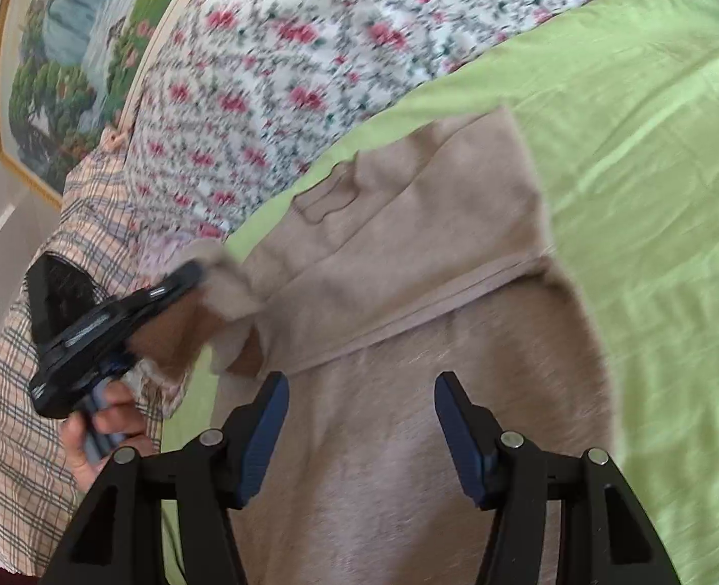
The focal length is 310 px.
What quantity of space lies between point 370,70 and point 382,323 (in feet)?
0.999

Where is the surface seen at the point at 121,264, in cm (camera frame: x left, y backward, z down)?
(56.0, -57.7, -7.0)

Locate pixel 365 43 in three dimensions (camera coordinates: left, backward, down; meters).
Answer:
(-0.007, -0.284, -0.296)

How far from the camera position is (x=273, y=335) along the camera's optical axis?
32.5 centimetres

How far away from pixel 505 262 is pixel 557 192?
73mm

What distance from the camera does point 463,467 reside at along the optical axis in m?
0.075

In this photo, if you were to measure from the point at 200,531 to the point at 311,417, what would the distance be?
19.2 centimetres

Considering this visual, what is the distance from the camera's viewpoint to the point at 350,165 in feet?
1.180

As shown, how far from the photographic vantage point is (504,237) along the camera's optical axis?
0.206 m

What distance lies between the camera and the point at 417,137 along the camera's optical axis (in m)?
0.292

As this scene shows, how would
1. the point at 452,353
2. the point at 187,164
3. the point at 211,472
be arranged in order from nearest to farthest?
1. the point at 211,472
2. the point at 452,353
3. the point at 187,164

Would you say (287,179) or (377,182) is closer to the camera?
(377,182)

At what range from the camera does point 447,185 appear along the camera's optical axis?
0.246 meters

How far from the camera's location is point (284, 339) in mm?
307

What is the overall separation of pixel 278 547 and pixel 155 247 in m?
0.659

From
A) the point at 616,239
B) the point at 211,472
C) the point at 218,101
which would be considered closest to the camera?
the point at 211,472

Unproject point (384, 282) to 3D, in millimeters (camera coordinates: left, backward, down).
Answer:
(-22, -274, -9)

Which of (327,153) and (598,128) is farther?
(327,153)

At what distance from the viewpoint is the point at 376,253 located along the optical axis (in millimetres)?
300

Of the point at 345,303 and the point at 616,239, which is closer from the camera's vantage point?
the point at 616,239

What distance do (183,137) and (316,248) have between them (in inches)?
12.59

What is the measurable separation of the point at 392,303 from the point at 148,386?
23.66 inches

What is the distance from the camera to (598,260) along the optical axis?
147 millimetres
